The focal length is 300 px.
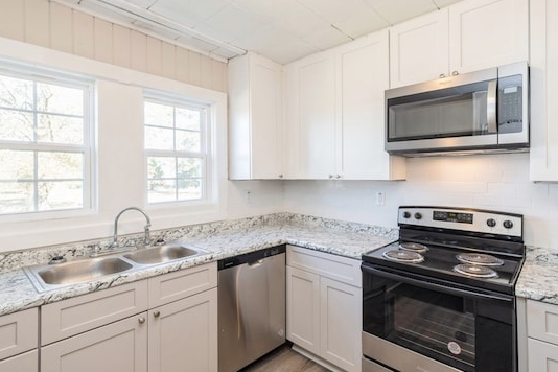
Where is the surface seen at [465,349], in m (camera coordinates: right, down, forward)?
(0.94, 0.82, 1.46)

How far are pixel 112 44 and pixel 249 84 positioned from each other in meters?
1.02

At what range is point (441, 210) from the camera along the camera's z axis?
2041 mm

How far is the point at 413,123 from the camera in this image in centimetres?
189

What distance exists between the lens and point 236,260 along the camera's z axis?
81.8 inches

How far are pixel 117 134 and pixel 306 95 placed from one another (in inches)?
59.9

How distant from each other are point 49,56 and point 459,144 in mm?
2463

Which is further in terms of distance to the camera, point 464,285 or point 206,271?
point 206,271

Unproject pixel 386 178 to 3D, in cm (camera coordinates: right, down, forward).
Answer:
(78, -6, 212)

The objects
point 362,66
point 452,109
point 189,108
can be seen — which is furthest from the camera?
point 189,108

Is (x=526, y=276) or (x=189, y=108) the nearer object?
(x=526, y=276)

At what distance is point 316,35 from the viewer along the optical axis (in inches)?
87.8

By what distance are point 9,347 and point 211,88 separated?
6.93 feet

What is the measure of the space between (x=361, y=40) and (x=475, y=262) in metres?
1.73

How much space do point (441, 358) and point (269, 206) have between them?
199cm

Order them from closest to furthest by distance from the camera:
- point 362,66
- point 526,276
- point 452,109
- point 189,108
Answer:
point 526,276 → point 452,109 → point 362,66 → point 189,108

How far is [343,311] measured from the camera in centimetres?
202

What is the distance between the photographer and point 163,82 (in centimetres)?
234

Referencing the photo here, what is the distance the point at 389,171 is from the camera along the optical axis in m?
2.11

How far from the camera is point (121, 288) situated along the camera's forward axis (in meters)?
1.59

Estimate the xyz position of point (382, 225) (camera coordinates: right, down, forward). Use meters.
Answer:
(0.87, 0.32, 2.43)

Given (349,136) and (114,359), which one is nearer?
(114,359)

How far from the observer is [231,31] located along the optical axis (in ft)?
7.32
